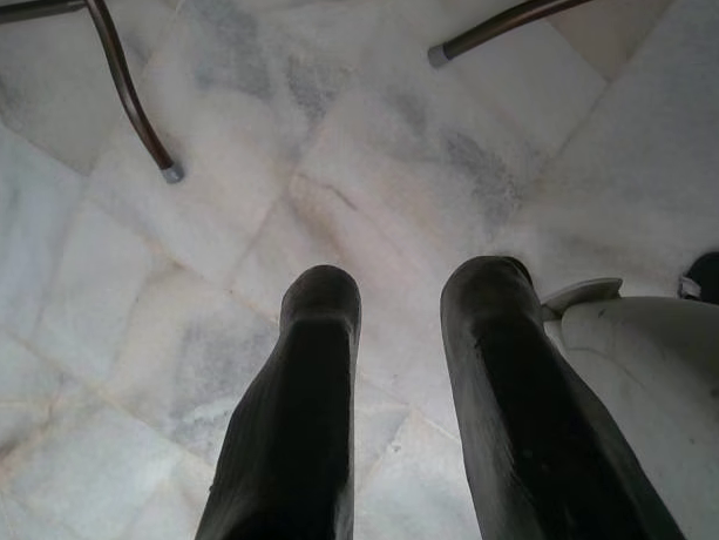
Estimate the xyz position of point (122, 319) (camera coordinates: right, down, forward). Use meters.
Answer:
(-0.343, 0.072, 0.699)

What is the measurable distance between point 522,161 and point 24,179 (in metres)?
0.70

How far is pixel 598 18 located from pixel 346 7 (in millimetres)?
306

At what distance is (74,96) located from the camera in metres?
0.68

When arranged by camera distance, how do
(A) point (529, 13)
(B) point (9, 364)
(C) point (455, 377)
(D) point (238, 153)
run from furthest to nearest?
(B) point (9, 364) → (D) point (238, 153) → (A) point (529, 13) → (C) point (455, 377)

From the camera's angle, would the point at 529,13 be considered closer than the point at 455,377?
No

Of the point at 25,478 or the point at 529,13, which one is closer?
the point at 529,13

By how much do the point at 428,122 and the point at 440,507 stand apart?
508 millimetres

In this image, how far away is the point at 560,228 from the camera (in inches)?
23.09

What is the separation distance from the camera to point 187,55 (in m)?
0.65

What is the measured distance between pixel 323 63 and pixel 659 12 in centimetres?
40.3

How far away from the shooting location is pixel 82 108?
67.7 centimetres

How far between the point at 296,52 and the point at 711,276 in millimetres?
585

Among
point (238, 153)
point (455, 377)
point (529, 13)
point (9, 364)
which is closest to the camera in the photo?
point (455, 377)

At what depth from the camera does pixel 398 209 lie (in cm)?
61.8

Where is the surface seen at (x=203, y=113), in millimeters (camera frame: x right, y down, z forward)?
(-211, -212, 649)

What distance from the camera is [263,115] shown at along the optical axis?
2.089 feet

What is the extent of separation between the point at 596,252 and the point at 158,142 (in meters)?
0.57

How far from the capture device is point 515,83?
0.58 meters

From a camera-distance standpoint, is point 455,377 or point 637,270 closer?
point 455,377

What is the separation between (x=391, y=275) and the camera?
62.8 centimetres

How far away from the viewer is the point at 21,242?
71.1cm

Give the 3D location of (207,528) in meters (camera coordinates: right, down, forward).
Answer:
(-0.021, 0.036, 0.066)
